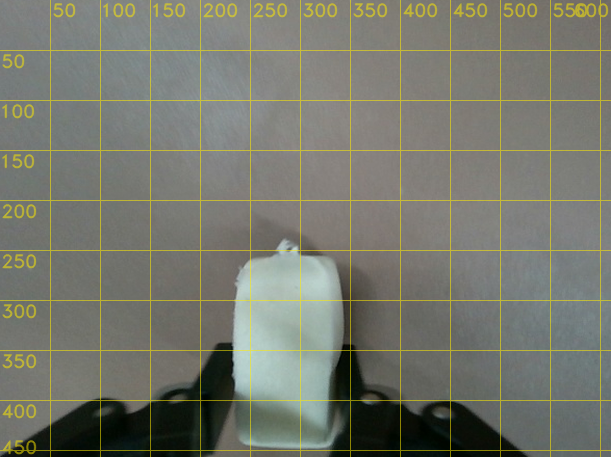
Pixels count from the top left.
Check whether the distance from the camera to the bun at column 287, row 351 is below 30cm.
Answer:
Yes.
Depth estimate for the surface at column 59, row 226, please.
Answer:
17.8cm.
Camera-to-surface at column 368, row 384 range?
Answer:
17.0cm.
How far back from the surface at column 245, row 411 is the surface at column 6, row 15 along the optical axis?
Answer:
3.9cm.
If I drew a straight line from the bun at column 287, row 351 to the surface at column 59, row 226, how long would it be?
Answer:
12.0cm.
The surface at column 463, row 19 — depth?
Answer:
15.5cm.
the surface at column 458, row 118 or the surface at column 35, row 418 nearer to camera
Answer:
The surface at column 458, row 118.
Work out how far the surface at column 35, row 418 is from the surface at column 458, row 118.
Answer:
22.9cm.
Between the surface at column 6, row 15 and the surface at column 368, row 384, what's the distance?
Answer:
22.0cm.
